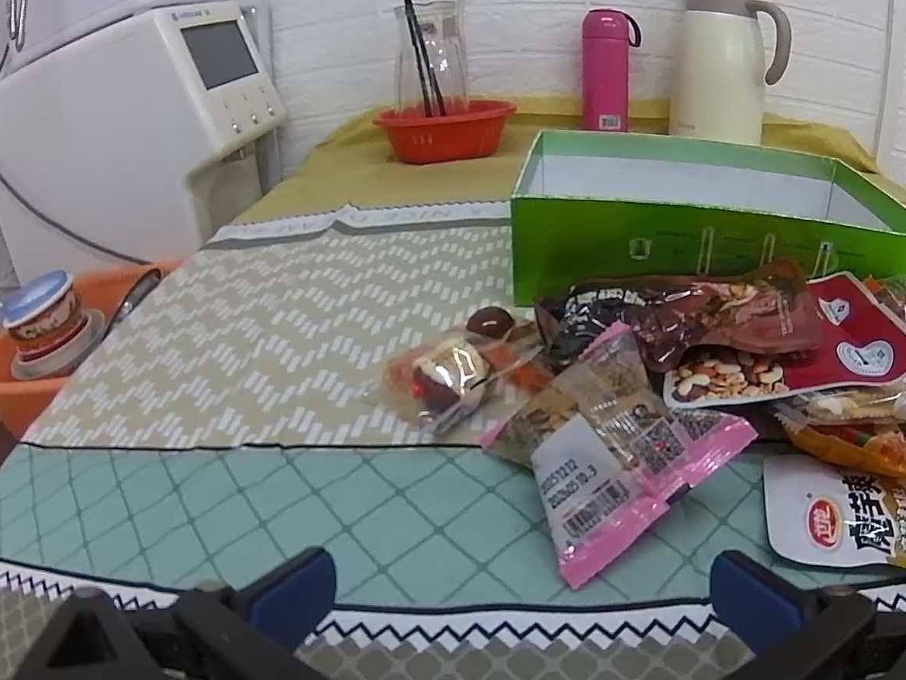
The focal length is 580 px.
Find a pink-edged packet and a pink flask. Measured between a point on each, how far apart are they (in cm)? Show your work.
Pink-edged packet: at (611, 456), depth ≈ 19.3 cm
Pink flask: at (611, 33), depth ≈ 62.7 cm
Difference in the image plane ≈ 51.5 cm
Depth difference = 62.7 - 19.3 = 43.4 cm
Straight-line distance = sqrt(difference in the image plane^2 + depth difference^2) = sqrt(51.5^2 + 43.4^2) = 67.3 cm
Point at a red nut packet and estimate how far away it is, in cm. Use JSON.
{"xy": [869, 345], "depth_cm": 22.7}
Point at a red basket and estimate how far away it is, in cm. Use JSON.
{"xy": [422, 139], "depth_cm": 62.3}
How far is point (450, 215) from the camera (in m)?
0.482
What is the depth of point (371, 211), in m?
0.503
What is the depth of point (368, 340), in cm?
31.8
